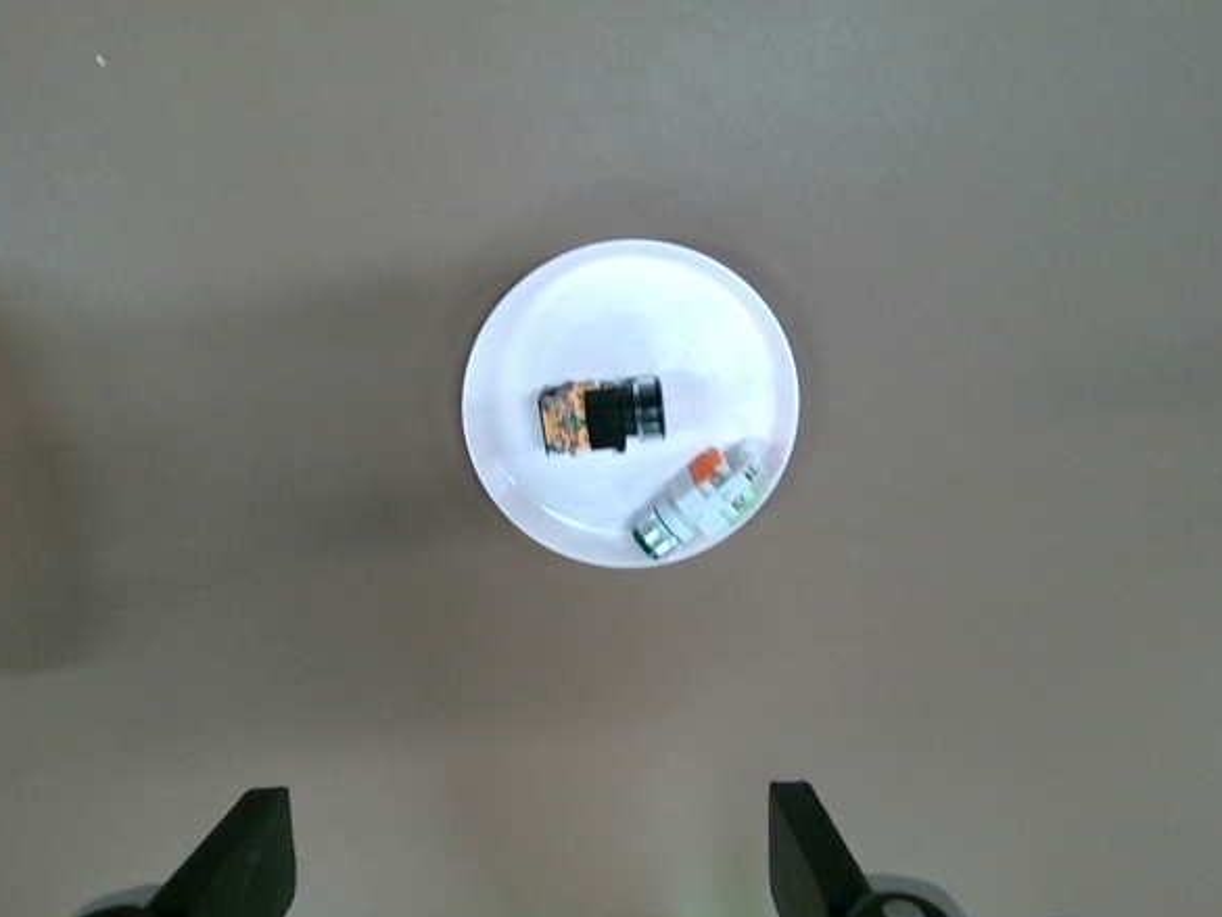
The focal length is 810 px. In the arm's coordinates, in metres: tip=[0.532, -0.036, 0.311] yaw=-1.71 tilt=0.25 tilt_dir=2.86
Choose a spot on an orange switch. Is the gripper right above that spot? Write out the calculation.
Orange switch: pixel (600, 414)
Where the gripper would land: (577, 422)
Error right in the image ≈ 0.013 m
Error up in the image ≈ 0.004 m
Image right, in the arm's axes = (cos(yaw), sin(yaw)) = (cos(-1.71), sin(-1.71)) = (-0.139, -0.990)
Image up, in the arm's axes = (-sin(yaw), cos(yaw)) = (0.990, -0.139)
Move = error right × image right + error up × image up = 0.013 × (-0.139, -0.990) + 0.004 × (0.990, -0.139) = (0.002, -0.013) m
Target = tip + move = (0.532, -0.036) + (0.002, -0.013) = (0.534, -0.049) m
Distance to move = √(0.002² + (-0.013)²) = 0.013 m
Lined up (within 0.02 m)? 0.013 < 0.02, so yes
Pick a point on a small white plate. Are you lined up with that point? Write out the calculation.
Small white plate: pixel (537, 494)
Where the gripper would land: (577, 422)
Error right in the image ≈ -0.024 m
Error up in the image ≈ -0.051 m
Image right, in the arm's axes = (cos(yaw), sin(yaw)) = (cos(-1.71), sin(-1.71)) = (-0.139, -0.990)
Image up, in the arm's axes = (-sin(yaw), cos(yaw)) = (0.990, -0.139)
Move = error right × image right + error up × image up = -0.024 × (-0.139, -0.990) + (-0.051) × (0.990, -0.139) = (-0.047, 0.031) m
Target = tip + move = (0.532, -0.036) + (-0.047, 0.031) = (0.485, -0.005) m
Distance to move = √((-0.047)² + 0.031²) = 0.056 m
Lined up (within 0.02 m)? 0.056 ≥ 0.02, so no
